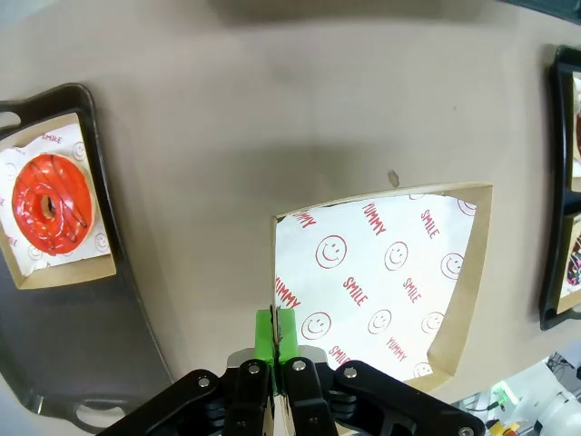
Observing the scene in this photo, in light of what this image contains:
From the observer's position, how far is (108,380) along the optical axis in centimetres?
33.4

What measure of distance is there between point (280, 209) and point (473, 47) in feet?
0.895

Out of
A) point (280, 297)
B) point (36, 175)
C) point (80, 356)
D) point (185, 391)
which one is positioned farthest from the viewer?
point (80, 356)

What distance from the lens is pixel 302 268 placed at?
15.5cm

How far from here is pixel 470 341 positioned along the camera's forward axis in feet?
1.238

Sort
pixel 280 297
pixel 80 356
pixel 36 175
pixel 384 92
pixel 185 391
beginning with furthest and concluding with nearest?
pixel 80 356, pixel 384 92, pixel 36 175, pixel 280 297, pixel 185 391

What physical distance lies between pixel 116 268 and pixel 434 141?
0.327m

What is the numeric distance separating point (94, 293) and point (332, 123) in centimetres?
29.3

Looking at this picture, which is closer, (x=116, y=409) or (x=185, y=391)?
(x=185, y=391)

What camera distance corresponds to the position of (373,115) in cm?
28.8

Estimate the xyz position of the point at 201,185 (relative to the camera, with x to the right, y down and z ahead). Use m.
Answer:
(-0.075, -0.035, 0.289)

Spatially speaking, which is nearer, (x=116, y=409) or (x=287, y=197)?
(x=287, y=197)

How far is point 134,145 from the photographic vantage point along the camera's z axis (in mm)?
272

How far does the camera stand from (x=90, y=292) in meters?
0.300

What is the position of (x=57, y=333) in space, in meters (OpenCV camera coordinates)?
(-0.270, 0.130, 0.311)

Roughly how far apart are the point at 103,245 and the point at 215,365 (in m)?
0.180

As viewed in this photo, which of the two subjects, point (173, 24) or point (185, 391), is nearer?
point (185, 391)

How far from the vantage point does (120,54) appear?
0.247 metres

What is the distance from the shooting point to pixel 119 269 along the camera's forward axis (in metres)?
0.293

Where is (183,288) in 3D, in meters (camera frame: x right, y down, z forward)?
(-0.100, 0.064, 0.314)

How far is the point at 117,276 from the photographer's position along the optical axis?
11.73 inches

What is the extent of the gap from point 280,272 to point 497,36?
0.358 m

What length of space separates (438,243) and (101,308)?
322 mm
